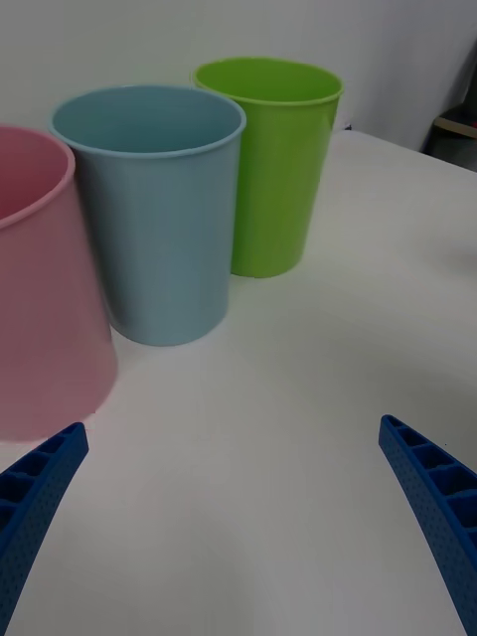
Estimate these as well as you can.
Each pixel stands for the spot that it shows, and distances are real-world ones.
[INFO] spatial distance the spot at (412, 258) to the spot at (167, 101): 397 millimetres
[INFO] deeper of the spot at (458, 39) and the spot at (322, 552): the spot at (458, 39)
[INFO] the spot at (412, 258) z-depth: 572 millimetres
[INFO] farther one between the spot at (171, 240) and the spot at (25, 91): the spot at (25, 91)
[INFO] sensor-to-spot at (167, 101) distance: 391 millimetres
